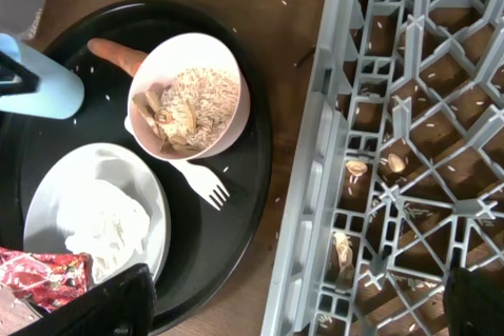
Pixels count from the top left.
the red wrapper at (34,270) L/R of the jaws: left
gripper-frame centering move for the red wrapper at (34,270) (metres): left: 0.271, down: 0.180
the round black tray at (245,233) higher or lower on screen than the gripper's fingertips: higher
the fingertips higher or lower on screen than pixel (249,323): higher
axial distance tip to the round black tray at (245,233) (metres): 0.188
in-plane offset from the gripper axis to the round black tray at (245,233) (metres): left: 0.047, down: 0.124
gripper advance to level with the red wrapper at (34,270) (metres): 0.198
